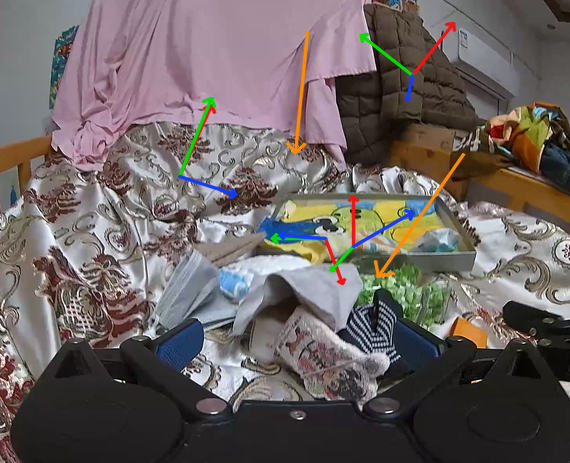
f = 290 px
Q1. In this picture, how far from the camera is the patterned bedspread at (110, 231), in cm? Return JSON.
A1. {"estimate_cm": 40.8}

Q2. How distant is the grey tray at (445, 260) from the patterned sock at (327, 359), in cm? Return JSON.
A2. {"estimate_cm": 28.0}

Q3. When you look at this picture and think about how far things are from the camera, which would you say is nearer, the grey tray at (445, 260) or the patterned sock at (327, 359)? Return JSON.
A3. {"estimate": "patterned sock"}

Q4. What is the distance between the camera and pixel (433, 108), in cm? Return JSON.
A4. {"estimate_cm": 86.3}

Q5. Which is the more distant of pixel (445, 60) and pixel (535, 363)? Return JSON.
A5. {"estimate": "pixel (445, 60)"}

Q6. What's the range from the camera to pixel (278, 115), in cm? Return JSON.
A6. {"estimate_cm": 110.8}

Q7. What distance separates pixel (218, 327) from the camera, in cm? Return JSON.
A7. {"estimate_cm": 29.3}

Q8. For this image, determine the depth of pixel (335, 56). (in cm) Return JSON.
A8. {"estimate_cm": 88.2}

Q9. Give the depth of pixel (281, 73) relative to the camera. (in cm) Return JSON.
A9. {"estimate_cm": 110.5}

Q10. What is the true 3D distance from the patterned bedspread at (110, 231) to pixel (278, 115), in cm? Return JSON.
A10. {"estimate_cm": 87.2}

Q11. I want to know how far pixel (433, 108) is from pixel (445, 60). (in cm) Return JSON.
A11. {"estimate_cm": 30.6}

